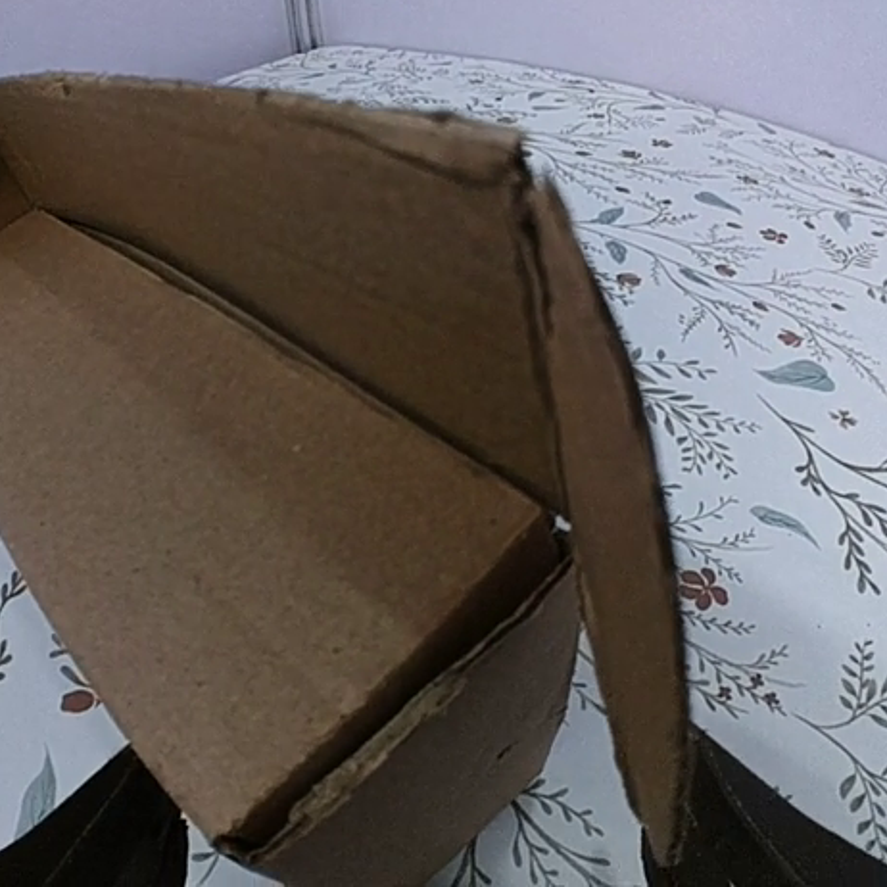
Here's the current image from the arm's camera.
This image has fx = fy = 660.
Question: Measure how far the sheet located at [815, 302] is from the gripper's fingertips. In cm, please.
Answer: 27.7 centimeters

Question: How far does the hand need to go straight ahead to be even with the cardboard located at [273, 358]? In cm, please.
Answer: 2.6 centimeters

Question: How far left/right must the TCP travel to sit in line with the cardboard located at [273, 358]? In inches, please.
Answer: left: 0.8 inches

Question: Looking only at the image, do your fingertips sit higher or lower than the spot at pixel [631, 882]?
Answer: higher

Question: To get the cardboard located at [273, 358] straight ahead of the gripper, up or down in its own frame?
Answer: up

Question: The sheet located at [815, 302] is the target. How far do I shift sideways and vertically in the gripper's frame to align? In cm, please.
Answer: right: 19.1 centimeters and up: 2.8 centimeters

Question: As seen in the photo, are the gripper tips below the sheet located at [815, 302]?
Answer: yes

